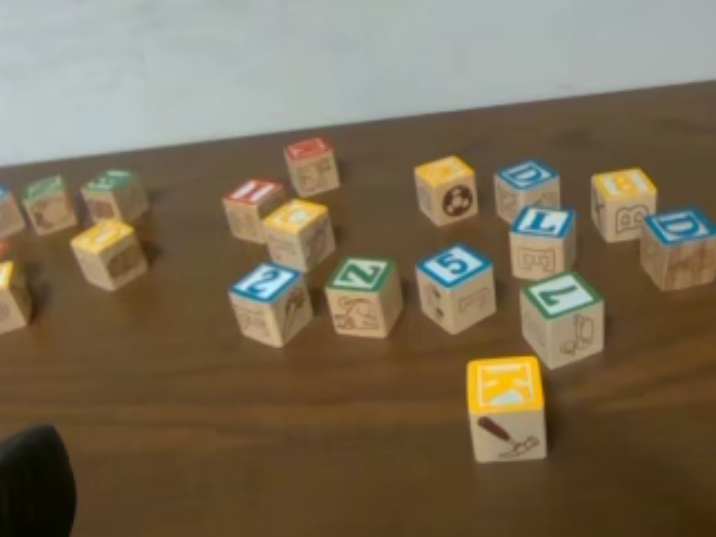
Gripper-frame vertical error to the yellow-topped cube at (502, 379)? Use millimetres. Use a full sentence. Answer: The gripper's vertical error to the yellow-topped cube at (502, 379), expressed in its own frame, is 111 mm down.
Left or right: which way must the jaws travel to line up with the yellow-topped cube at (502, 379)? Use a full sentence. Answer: The yellow-topped cube at (502, 379) is positioned to the gripper's right.
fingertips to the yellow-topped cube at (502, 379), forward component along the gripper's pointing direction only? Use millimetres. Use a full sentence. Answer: Counting only the direction the gripper points, the yellow-topped cube at (502, 379) is ahead of the jaw tips by 173 mm.
